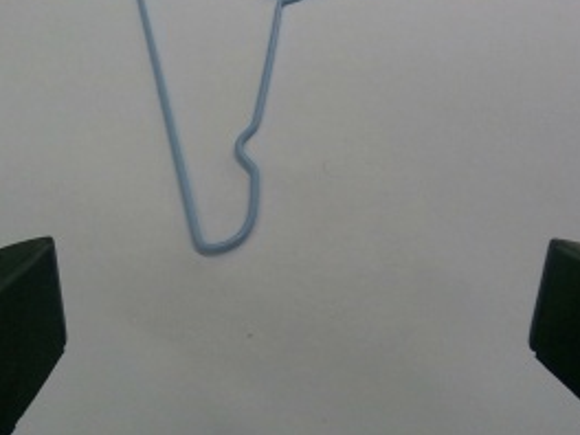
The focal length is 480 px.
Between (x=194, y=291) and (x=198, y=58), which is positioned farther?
(x=198, y=58)

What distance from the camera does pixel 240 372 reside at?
20.6cm

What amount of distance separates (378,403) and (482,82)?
0.210 m

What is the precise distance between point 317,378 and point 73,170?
0.183 m

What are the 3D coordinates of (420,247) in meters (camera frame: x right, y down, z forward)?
(0.064, 0.015, 0.241)

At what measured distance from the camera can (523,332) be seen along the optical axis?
216 millimetres

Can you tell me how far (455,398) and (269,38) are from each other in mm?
257

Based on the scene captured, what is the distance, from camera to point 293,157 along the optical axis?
27.5 cm

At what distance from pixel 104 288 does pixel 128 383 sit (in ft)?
0.165

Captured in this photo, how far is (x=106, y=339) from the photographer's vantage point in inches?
8.44

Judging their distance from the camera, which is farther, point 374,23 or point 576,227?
point 374,23

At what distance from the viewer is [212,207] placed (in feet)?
0.839

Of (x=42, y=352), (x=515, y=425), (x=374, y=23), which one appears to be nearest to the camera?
(x=42, y=352)

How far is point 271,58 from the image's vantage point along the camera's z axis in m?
0.325

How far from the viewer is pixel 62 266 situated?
236 mm

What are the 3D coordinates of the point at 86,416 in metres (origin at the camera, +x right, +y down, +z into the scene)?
(-0.087, 0.085, 0.195)

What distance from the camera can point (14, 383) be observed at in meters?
0.070

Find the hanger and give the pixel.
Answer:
[163, 110]
